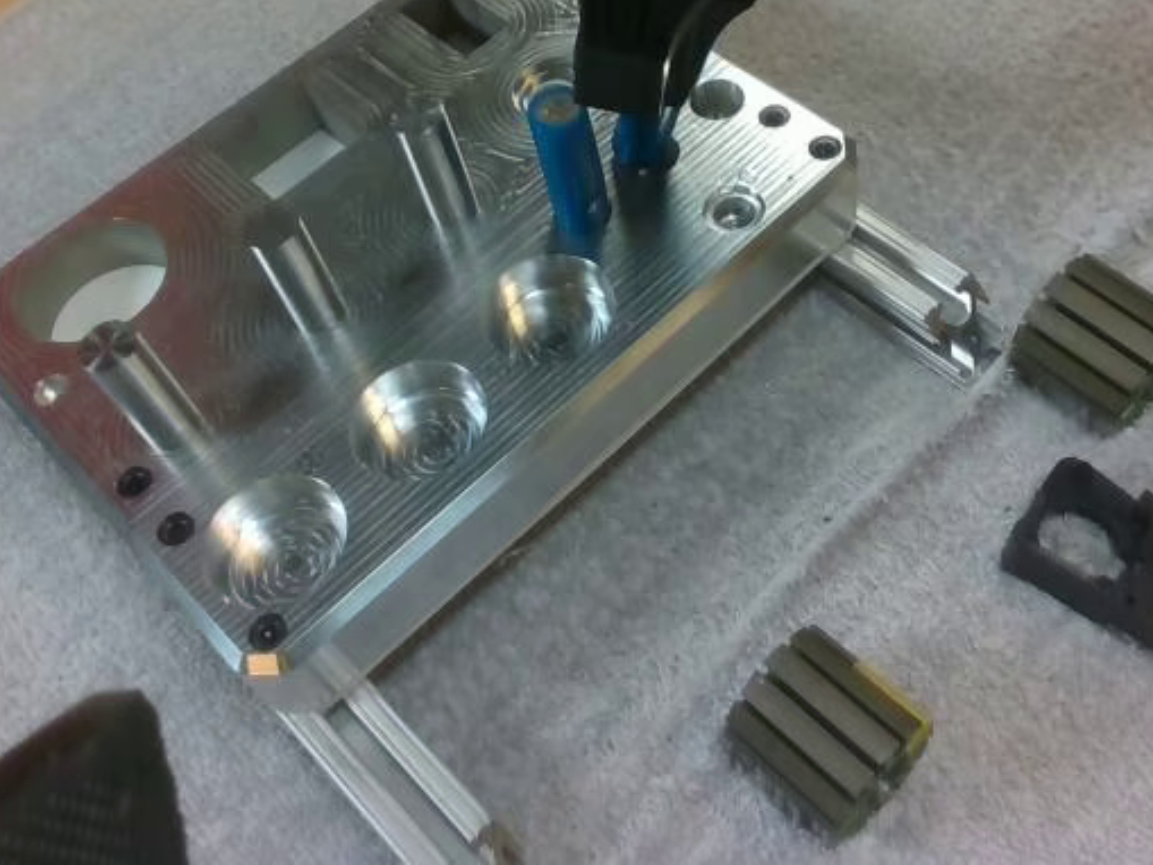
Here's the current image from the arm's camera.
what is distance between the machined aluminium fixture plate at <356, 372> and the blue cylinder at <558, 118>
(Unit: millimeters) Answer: About 94 millimeters apart.
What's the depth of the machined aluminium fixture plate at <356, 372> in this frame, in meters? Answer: It's about 0.400 meters away.
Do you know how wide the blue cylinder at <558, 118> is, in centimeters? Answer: Around 1.6 centimeters across.
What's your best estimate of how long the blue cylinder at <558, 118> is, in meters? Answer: close to 0.048 meters
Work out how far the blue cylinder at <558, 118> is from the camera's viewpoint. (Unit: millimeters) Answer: Estimated at 385 millimeters.
